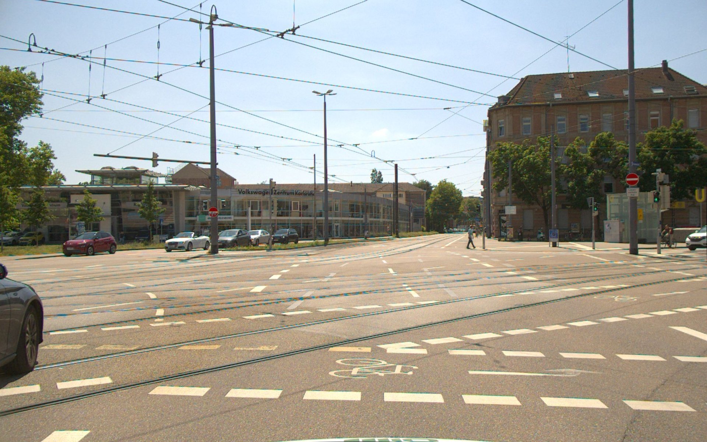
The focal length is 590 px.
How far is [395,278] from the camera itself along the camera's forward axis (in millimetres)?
16990

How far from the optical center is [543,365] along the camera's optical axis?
6.27m

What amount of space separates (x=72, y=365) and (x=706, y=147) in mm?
75603

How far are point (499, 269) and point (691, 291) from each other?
7.74 meters

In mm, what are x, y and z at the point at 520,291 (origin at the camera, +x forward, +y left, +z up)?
(13391, -3629, -1579)

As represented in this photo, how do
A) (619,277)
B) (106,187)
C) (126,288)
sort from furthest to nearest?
1. (106,187)
2. (619,277)
3. (126,288)

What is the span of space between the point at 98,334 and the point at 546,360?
589 centimetres

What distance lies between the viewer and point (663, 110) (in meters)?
69.0

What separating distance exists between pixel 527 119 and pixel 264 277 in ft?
199

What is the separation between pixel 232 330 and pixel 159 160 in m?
31.4

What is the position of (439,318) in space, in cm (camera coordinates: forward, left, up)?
(937, -127, -152)

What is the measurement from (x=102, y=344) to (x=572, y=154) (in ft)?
211

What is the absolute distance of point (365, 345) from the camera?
7285 millimetres

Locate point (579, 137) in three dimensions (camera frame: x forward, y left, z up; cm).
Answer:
(7094, -2626, 904)

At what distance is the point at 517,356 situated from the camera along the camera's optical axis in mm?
6728

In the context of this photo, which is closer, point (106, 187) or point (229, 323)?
point (229, 323)

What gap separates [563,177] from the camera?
234 ft

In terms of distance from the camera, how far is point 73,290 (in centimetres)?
1461

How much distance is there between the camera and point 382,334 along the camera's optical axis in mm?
8024

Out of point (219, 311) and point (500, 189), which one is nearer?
point (219, 311)

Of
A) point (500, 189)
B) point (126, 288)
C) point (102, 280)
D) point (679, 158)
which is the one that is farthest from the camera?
point (500, 189)

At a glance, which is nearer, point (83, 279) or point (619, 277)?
point (619, 277)

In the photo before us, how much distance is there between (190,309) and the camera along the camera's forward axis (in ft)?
35.1
